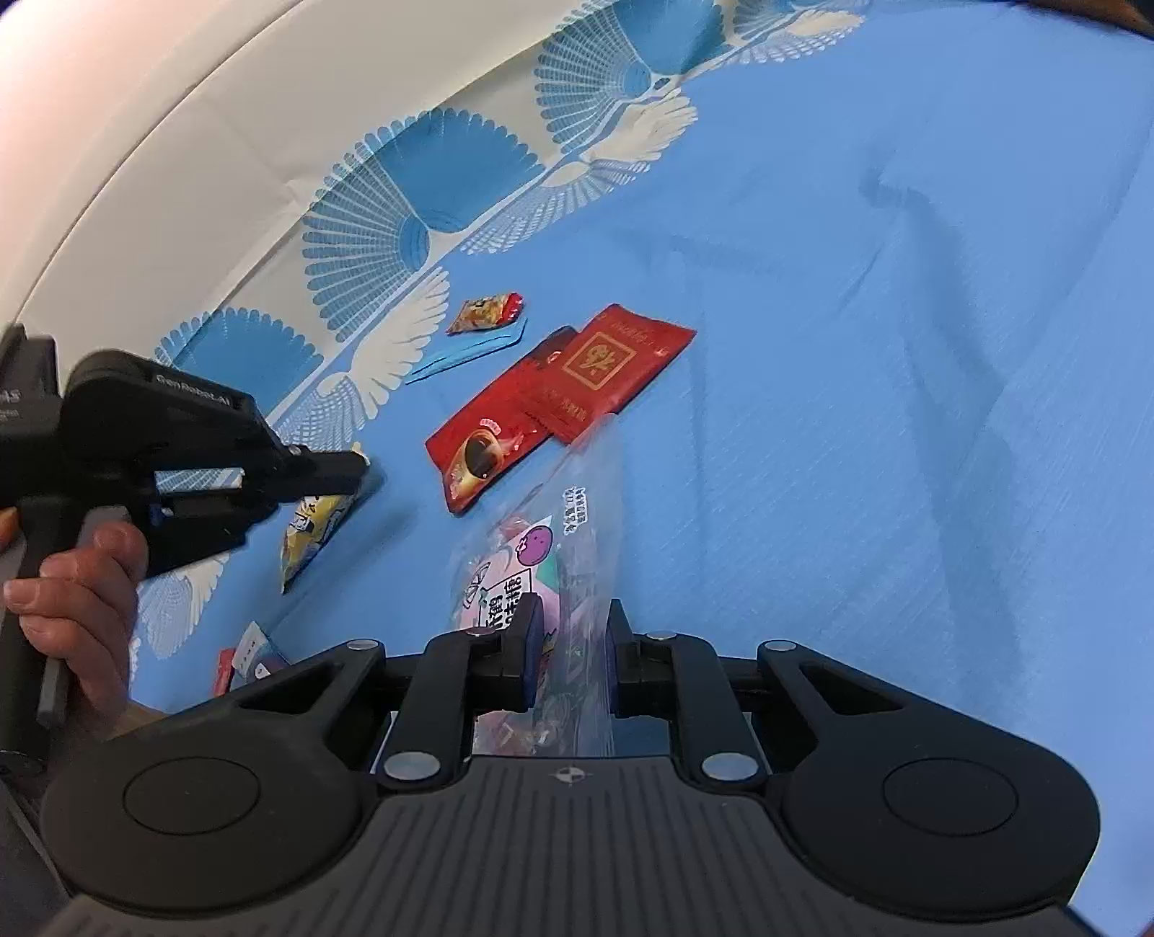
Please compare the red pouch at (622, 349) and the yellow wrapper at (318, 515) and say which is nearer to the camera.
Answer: red pouch
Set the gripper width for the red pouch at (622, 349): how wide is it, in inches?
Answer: 2.9
